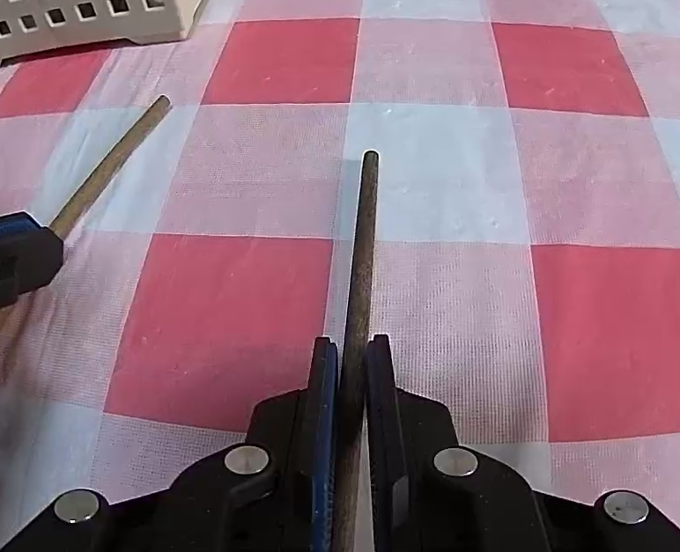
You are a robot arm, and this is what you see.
farther target (the spot at pixel x=354, y=106, the spot at pixel x=317, y=284) ... spot at pixel x=354, y=106
lens-to-spot at pixel x=184, y=328 distance (cm) ... 14.3
Euclidean distance the spot at pixel x=80, y=2 to the spot at pixel x=184, y=328 (cm) ... 15.6
farther of the spot at pixel x=3, y=445 and the spot at pixel x=284, y=91 ... spot at pixel x=284, y=91
line length the spot at pixel x=284, y=91 to the spot at pixel x=55, y=6 (cm) ... 11.6
true distance the spot at pixel x=3, y=445 to the spot at pixel x=317, y=284 (cm) ... 10.1
the spot at pixel x=80, y=2 depth from viewpoint (cm) ... 19.3
